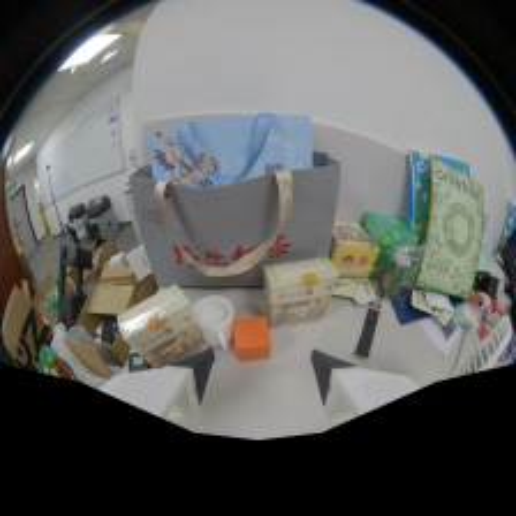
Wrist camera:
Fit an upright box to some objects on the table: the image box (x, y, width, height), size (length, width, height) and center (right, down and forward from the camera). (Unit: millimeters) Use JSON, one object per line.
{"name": "orange cube", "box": [235, 316, 37, 46], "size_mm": [50, 47, 52], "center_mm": [-7, 126, 281]}
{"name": "beige cardboard box", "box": [265, 258, 74, 69], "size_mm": [100, 41, 115], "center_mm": [60, 65, 305]}

